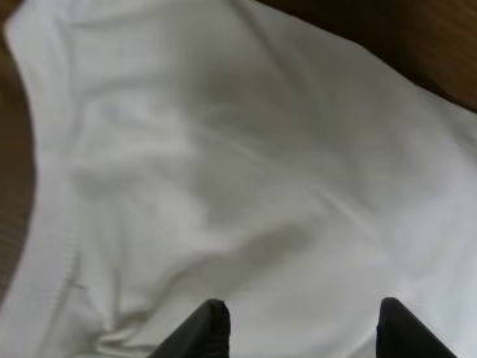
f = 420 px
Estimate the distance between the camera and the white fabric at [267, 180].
Maybe 19.2 cm.
